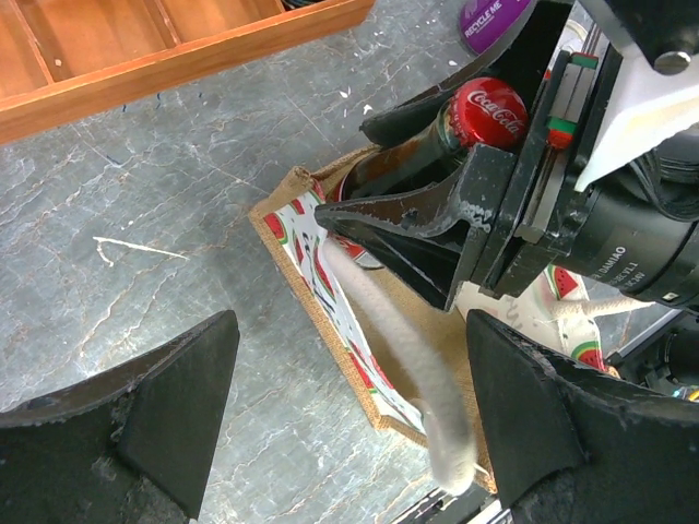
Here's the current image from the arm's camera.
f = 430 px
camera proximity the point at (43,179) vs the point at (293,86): point at (43,179)
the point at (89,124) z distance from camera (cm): 32.1
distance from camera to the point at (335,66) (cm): 38.9
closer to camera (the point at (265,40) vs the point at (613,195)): point at (613,195)
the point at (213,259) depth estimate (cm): 34.5
